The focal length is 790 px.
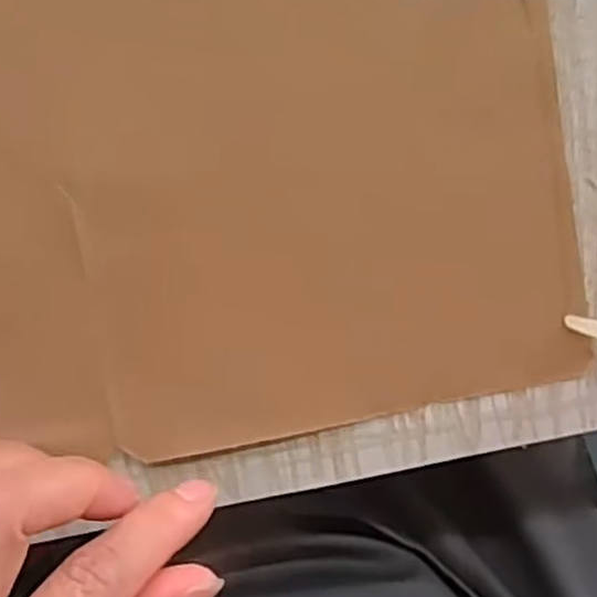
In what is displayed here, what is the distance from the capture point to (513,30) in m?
0.268

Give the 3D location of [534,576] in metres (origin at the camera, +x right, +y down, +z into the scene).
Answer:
(0.110, 0.130, 0.386)

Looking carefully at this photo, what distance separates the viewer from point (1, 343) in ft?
0.833

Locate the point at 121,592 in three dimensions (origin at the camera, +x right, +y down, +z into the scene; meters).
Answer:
(-0.045, 0.074, 0.200)

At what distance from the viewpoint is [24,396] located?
25.7cm

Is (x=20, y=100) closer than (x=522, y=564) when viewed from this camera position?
Yes

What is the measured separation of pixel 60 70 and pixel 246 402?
126 millimetres

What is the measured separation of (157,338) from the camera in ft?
0.869

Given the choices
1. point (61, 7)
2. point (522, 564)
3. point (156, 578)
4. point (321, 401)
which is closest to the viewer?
point (156, 578)

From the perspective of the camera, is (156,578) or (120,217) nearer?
(156,578)

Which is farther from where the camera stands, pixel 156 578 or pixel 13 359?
pixel 13 359

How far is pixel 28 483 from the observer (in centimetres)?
19.4

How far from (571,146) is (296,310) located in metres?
0.111

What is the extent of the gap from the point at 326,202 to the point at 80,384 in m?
0.103

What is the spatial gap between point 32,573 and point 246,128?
14.9cm

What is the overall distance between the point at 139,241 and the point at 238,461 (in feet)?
0.274

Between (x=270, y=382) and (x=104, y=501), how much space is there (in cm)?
7.7

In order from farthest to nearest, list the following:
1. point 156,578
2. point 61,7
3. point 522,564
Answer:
point 522,564 → point 61,7 → point 156,578

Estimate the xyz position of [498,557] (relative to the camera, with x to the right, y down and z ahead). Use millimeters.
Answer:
(94, 123, 388)

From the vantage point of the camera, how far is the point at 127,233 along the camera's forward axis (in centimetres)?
25.8

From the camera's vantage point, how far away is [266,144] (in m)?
0.262

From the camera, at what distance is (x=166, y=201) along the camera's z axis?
0.260 meters

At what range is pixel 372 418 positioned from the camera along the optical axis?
27.9 cm
